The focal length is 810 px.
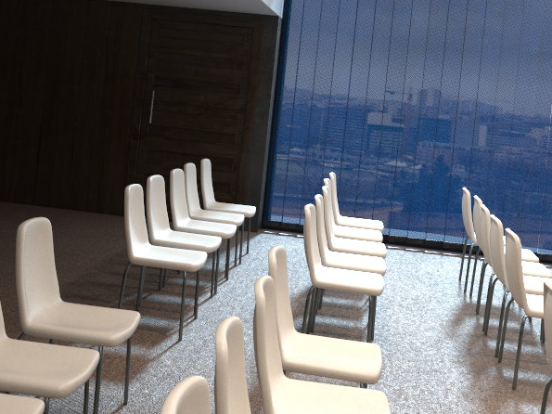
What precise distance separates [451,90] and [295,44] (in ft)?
6.06

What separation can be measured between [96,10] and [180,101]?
145cm

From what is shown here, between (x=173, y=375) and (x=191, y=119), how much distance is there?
501 centimetres

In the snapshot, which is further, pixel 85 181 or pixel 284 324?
pixel 85 181

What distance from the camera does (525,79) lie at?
29.4 ft

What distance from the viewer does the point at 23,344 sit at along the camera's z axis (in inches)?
137

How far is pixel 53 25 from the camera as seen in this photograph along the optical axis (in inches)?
365

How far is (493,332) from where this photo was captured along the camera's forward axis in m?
6.21

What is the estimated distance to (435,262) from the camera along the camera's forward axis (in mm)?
8690

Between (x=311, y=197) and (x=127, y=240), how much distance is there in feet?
14.4

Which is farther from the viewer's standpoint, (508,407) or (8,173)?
(8,173)

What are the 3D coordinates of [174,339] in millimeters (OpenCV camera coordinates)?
(-635, 815, 5287)

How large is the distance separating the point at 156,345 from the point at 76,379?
1.96 meters

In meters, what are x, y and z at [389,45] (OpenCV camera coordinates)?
(1.29, -1.83, 9.11)

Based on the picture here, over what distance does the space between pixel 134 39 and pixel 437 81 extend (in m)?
3.49

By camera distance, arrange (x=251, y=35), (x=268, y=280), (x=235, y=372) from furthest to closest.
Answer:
(x=251, y=35) > (x=268, y=280) > (x=235, y=372)

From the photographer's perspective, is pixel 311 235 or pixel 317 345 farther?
pixel 311 235

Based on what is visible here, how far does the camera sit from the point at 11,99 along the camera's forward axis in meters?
9.46

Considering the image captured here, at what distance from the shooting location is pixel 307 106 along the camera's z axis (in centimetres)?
930

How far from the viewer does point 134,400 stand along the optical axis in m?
4.27

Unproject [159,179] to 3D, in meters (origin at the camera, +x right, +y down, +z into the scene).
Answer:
(-0.88, -0.21, 6.15)

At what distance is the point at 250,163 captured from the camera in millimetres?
9240

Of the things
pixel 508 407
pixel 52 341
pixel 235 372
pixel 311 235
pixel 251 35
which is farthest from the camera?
pixel 251 35
